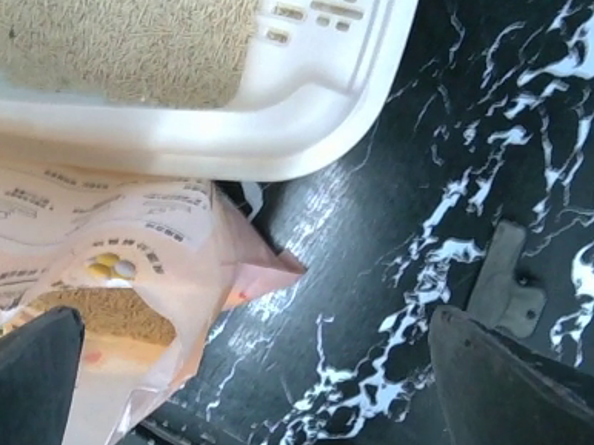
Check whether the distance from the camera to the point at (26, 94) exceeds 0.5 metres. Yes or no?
No.
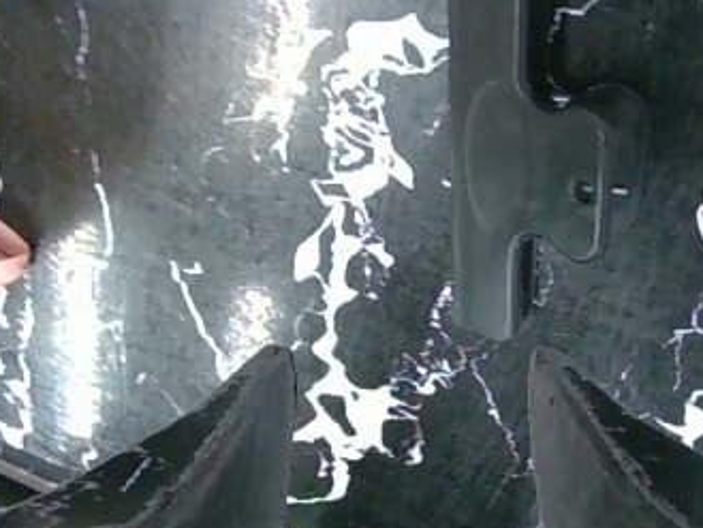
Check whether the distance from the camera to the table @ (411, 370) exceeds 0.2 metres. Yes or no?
Yes.
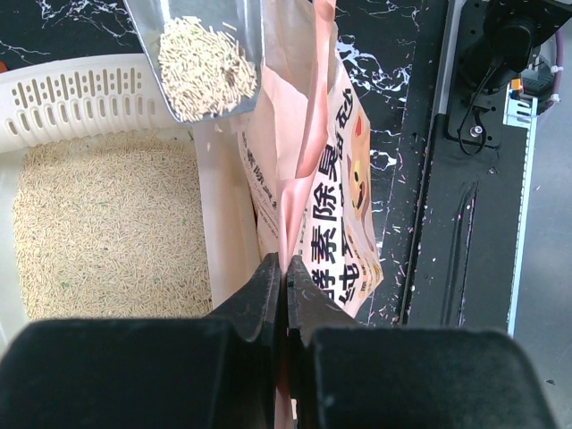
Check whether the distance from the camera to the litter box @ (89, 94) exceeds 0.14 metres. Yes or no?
Yes.
